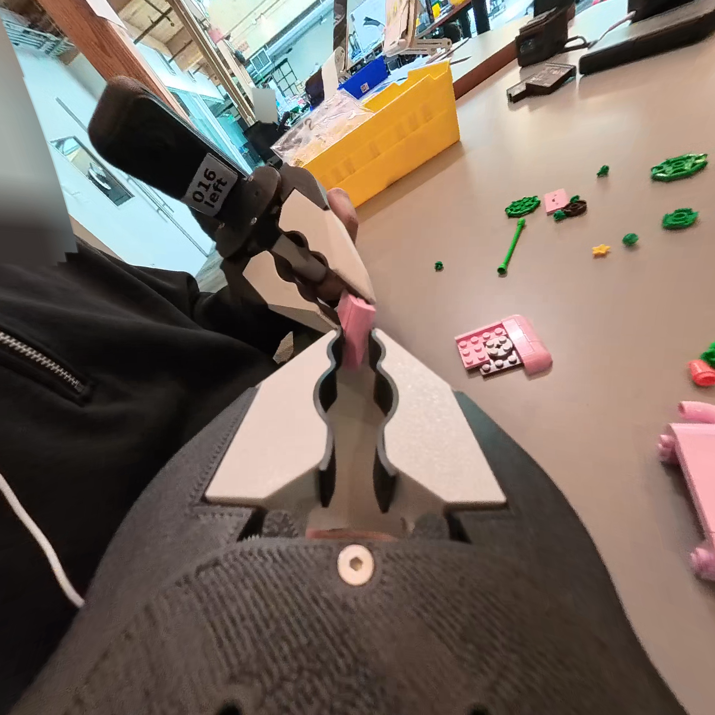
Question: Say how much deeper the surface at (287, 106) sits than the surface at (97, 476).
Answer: 460.5 centimeters

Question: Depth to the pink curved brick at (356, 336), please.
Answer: 14.6 centimeters

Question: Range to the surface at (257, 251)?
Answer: 20.9 centimeters

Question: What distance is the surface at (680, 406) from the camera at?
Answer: 12.7 centimeters

